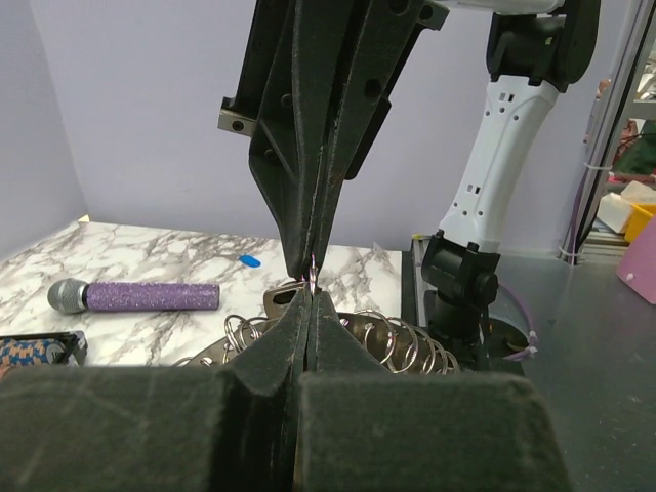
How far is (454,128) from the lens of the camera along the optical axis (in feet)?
2.388

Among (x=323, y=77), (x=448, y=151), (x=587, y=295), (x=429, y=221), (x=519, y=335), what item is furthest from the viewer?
(x=429, y=221)

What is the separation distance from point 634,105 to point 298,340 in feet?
2.586

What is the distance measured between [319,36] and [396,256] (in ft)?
2.111

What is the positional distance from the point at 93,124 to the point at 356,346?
0.933 m

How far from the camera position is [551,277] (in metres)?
0.713

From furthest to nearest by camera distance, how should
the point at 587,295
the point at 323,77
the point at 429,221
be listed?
the point at 429,221, the point at 587,295, the point at 323,77

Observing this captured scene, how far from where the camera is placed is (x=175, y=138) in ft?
2.675

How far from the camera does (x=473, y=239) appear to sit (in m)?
0.465

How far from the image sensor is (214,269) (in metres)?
0.712

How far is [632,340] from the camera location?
56.1cm

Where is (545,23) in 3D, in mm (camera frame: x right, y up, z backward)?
(215, 227, -396)

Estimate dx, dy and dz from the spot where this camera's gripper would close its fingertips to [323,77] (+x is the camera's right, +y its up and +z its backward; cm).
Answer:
(0.3, 8.7, -0.7)

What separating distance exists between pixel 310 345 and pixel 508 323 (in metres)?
0.574

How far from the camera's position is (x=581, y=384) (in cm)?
48.6

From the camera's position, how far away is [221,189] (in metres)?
0.851

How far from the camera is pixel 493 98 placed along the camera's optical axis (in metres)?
0.439

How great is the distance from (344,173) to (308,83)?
38 mm

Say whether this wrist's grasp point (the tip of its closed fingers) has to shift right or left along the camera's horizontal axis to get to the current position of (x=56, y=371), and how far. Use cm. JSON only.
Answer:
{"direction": "left", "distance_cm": 1.7}

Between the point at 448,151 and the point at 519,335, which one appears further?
the point at 448,151

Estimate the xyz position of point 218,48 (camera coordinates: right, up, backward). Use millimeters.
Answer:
(-204, 368, -726)

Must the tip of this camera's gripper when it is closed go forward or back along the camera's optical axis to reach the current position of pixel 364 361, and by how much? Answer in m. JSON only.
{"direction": "back", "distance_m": 0.065}

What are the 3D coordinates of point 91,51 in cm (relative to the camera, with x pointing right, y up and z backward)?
(-45.8, 38.1, -76.0)

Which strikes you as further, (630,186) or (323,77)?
(630,186)

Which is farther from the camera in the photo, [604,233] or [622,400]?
[604,233]

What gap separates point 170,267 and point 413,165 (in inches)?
19.19

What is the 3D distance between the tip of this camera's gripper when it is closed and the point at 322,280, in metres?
0.542
